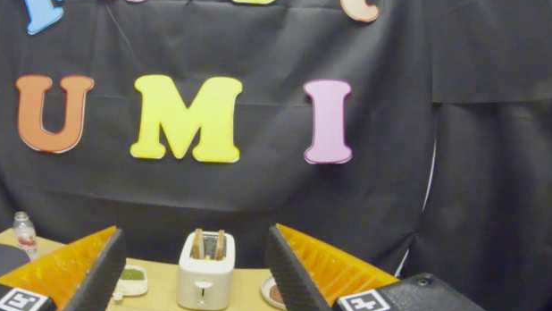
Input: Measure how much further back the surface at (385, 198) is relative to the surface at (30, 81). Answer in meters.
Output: It's 0.336 m farther away.
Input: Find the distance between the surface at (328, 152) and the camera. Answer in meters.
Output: Around 0.955 m.
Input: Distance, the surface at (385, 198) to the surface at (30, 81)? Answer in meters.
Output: ~1.350 m
